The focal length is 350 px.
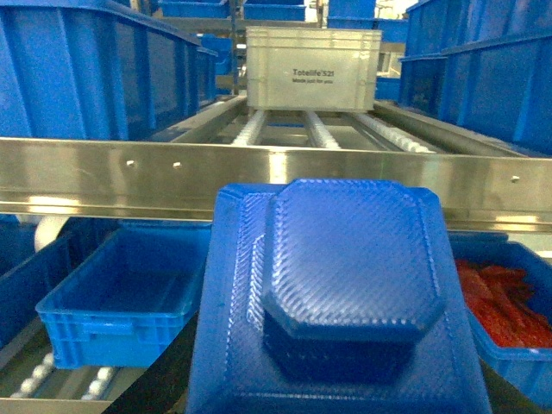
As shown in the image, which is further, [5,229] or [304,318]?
[5,229]

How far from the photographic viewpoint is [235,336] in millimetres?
63

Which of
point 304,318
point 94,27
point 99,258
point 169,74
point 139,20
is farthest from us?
point 99,258

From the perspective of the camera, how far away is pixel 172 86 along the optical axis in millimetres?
645

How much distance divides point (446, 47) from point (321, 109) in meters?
0.36

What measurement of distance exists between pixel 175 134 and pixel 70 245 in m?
0.79

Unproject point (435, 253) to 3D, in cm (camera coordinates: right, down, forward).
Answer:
(2.7, 0.7, 6.2)

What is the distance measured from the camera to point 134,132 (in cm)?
47.6

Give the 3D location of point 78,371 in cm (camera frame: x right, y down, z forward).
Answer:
(-46.6, 35.4, 78.6)

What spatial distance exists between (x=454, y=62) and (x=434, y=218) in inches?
32.76

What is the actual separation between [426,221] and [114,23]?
0.45 m

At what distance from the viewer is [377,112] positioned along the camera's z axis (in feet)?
3.51

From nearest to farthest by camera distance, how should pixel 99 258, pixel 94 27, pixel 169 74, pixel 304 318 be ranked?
pixel 304 318 < pixel 94 27 < pixel 169 74 < pixel 99 258

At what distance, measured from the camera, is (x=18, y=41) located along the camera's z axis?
371 millimetres

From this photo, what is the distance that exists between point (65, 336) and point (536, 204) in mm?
879

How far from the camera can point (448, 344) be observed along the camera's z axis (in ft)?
0.20

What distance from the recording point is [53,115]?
40.1 cm

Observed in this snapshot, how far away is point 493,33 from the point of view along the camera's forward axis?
78.5cm

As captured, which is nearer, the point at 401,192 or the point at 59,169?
the point at 401,192

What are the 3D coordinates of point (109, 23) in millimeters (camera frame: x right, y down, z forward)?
(-196, -215, 388)

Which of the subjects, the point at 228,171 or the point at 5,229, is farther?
the point at 5,229

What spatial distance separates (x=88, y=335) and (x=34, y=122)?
0.50 m

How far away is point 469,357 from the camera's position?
62mm
